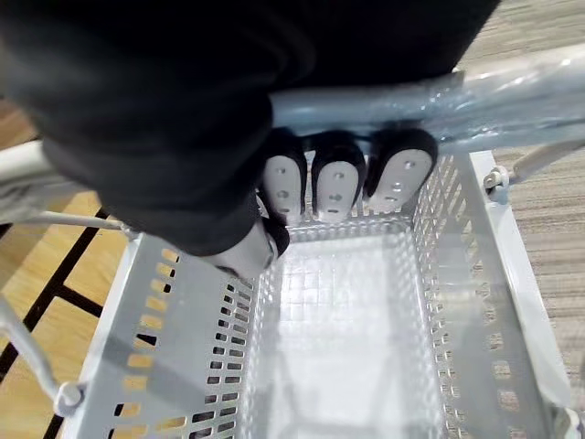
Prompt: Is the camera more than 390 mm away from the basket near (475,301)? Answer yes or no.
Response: No

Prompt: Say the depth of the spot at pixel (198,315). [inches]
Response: 10.5 in

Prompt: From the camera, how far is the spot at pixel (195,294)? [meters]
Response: 0.263 m

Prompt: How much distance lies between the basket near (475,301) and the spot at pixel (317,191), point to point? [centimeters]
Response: 14.5 cm

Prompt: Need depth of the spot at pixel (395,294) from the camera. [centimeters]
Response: 33.5 cm

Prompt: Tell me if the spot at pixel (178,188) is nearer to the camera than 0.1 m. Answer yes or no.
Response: Yes

